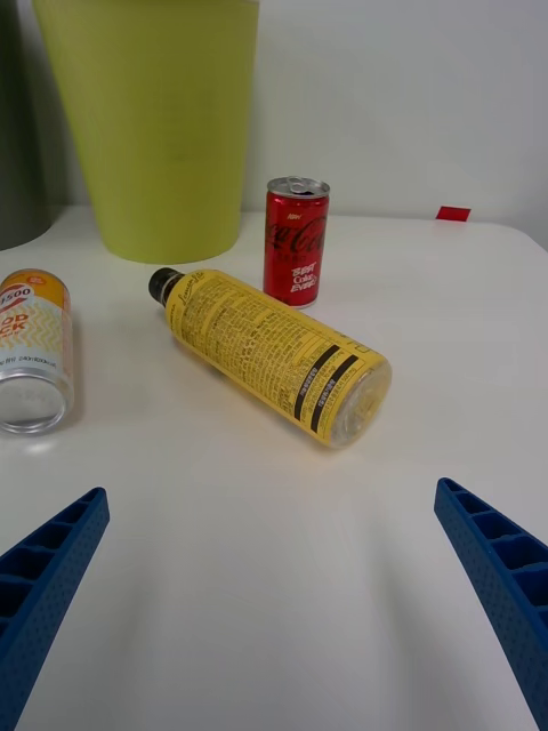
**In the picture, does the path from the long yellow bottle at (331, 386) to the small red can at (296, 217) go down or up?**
Up

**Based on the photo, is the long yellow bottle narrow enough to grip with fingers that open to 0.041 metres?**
No

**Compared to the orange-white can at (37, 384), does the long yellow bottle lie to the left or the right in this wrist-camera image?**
Right

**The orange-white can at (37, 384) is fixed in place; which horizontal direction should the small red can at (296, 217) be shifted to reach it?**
Left

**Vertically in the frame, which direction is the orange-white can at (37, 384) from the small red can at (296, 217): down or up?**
Down

